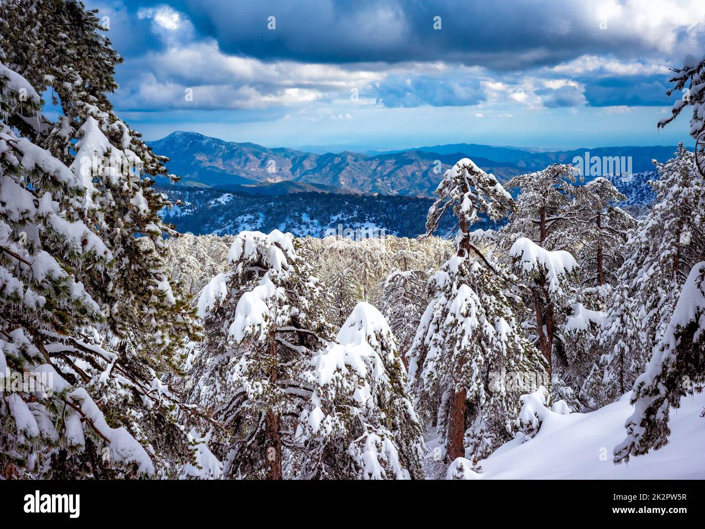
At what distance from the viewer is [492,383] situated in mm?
12142

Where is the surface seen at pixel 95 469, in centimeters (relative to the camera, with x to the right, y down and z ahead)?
(-259, 206, 465)

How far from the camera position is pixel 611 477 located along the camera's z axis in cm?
558

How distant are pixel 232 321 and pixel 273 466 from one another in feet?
10.6

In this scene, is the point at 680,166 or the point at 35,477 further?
the point at 680,166

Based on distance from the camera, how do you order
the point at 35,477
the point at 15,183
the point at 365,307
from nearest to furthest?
the point at 15,183 < the point at 35,477 < the point at 365,307

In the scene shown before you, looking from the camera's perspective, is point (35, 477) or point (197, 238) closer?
point (35, 477)

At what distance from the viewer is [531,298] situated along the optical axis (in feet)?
46.9

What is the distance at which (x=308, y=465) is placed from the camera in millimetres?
9592

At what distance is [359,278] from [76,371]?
39.2 metres

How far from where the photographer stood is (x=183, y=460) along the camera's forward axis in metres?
6.31

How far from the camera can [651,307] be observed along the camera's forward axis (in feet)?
50.7

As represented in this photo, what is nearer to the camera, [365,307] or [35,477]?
[35,477]

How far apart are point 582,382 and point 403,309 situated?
896 cm

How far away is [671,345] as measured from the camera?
4.85m

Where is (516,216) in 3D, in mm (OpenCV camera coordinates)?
(6234, -1808, 17416)

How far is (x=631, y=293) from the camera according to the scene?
16.9 meters

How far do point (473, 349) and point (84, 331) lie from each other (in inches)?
329

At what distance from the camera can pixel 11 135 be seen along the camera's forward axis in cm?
406

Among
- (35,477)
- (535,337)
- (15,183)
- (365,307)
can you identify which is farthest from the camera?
(535,337)

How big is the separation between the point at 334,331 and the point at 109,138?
20.8 ft

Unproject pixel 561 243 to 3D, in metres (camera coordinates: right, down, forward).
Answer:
(8.23, -0.83, 18.04)

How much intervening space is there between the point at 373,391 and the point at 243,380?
2.65m
